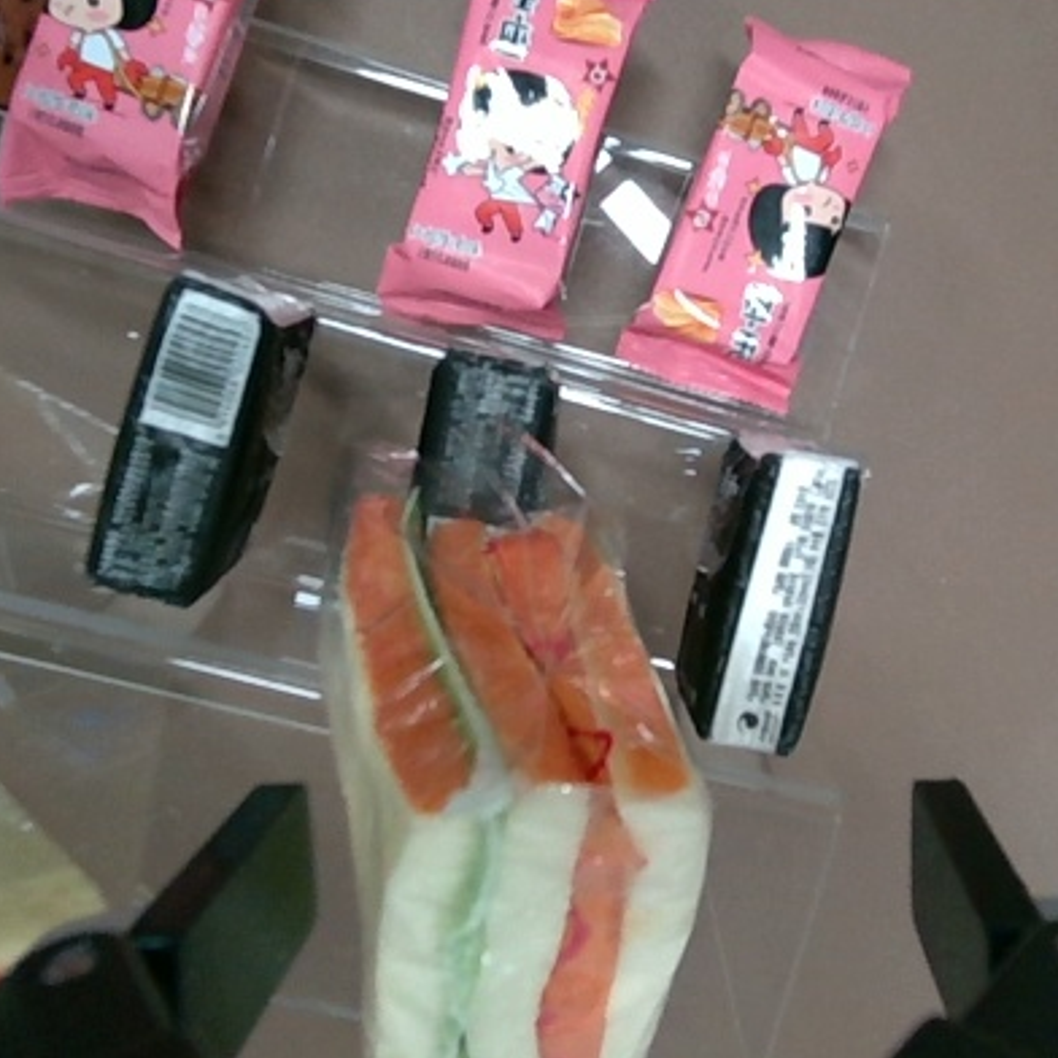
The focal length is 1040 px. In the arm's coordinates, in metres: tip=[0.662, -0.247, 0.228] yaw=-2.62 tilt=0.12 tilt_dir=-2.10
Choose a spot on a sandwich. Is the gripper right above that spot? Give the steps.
Sandwich: pixel (519, 800)
Where the gripper would land: (621, 793)
Offset right in the image ≈ -0.014 m
Offset up in the image ≈ 0.006 m
Image right, in the arm's axes = (cos(yaw), sin(yaw)) = (cos(-2.62), sin(-2.62)) = (-0.867, -0.498)
Image up, in the arm's axes = (-sin(yaw), cos(yaw)) = (0.498, -0.867)
Move = offset right * image right + offset up * image up = -0.014 * (-0.867, -0.498) + 0.006 * (0.498, -0.867) = (0.015, 0.002) m
New position = tip + move = (0.662, -0.247) + (0.015, 0.002) = (0.677, -0.245) m
Distance to move = sqrt(0.015^2 + 0.002^2) = 0.015 m
Lined up (within 0.02 m)? 0.015 < 0.02, so yes
